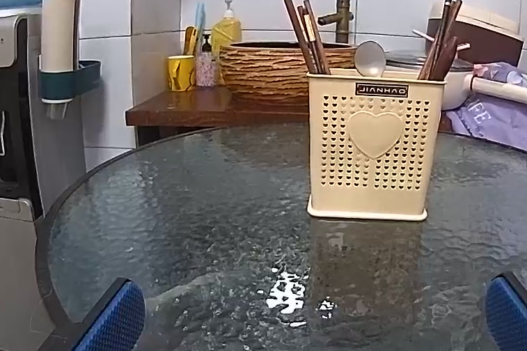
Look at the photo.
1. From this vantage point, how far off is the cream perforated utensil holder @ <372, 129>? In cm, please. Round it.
44 centimeters
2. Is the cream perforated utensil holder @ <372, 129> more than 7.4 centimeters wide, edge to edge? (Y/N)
Y
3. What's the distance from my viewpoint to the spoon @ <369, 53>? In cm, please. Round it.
45 centimeters
